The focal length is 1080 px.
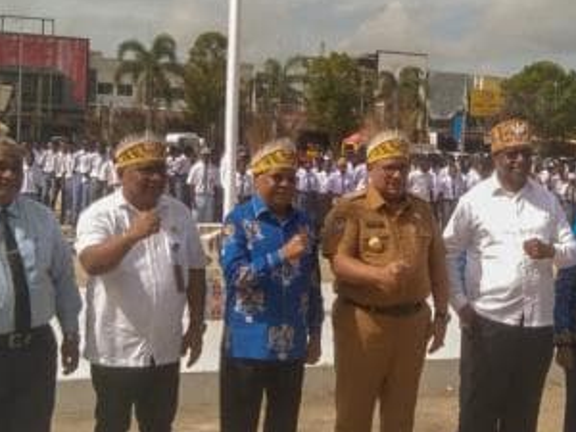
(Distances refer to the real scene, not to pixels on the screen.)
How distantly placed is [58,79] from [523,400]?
54.0 m

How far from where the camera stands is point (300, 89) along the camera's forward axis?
170 feet

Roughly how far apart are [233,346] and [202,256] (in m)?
0.44

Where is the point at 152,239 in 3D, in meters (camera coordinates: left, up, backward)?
(0.57, -0.10, -4.66)

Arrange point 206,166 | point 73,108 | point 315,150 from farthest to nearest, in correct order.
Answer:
point 73,108 → point 315,150 → point 206,166

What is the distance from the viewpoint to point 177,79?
5240 cm

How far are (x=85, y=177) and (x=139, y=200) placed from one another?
60.6ft

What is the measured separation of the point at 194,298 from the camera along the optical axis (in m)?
4.90

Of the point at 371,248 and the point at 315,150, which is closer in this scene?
the point at 371,248

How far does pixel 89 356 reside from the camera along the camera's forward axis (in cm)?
463

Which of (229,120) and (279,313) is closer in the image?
(279,313)

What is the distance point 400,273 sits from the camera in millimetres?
4626

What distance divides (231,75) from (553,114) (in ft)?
154

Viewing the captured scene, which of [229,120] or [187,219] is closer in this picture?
[187,219]

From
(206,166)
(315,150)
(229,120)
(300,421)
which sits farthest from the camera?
(315,150)

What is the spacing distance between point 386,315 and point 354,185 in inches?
725

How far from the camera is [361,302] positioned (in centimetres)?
480

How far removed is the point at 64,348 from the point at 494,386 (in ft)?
6.61

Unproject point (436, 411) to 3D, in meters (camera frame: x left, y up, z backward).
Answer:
(-0.99, -1.30, -7.17)

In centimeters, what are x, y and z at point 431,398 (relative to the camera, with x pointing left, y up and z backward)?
(-100, -127, -753)

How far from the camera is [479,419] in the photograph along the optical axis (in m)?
5.17

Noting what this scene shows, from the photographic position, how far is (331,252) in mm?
4863

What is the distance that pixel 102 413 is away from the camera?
183 inches
